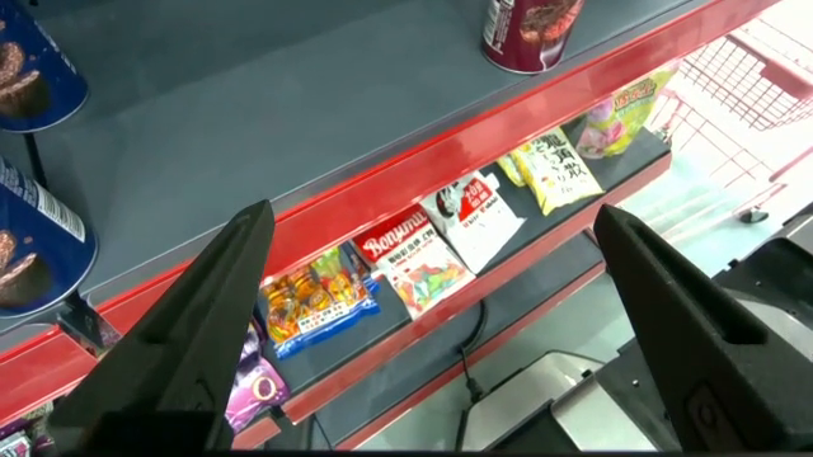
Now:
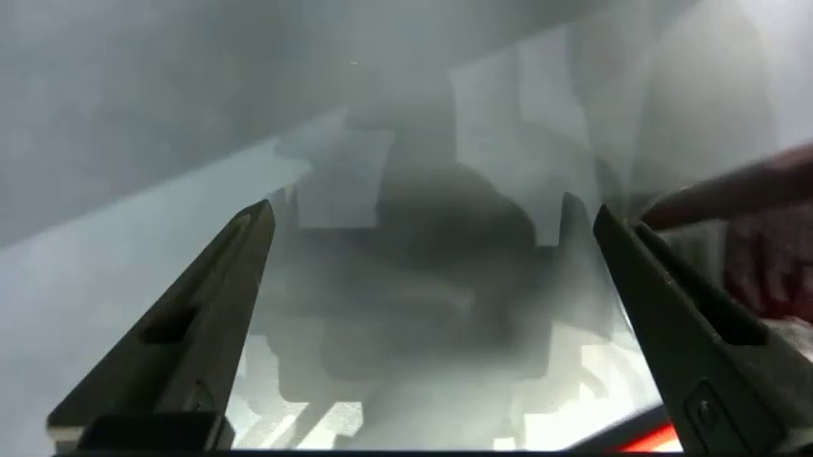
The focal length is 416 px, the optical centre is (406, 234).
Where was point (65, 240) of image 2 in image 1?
[247, 68]
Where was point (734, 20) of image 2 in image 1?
out of view
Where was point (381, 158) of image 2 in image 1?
[385, 30]
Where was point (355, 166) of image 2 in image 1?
[374, 33]
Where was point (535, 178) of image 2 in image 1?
[452, 28]
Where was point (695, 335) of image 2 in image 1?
on the gripper
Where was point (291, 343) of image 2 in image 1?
[357, 86]
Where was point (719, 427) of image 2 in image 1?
on the gripper
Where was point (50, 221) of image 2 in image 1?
[239, 64]
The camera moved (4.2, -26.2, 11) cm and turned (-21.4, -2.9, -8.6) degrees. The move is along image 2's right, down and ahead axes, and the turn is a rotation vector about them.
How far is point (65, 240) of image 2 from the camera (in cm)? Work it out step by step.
Same point in image 1: (247, 68)
Lens distortion: small
Corrected for the turn = (247, 68) rotated by (21.4, 2.9, 8.6) degrees = (277, -179)
Parallax in y = -179 - 240 = -419 px
Pixels from centre = -179 - 234 = -413 px
Depth = (focal length * move down - pixels from centre * move ahead) / parallax = (416 * (-26.2) - (-413) * 11) / (-419) = (-10899.2 - (-4543)) / (-419) = -6356.2 / (-419) = 15.2 cm
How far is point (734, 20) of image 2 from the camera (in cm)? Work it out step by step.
Same point in image 1: out of view, so can't triangulate
Depth ~ 16.2 cm
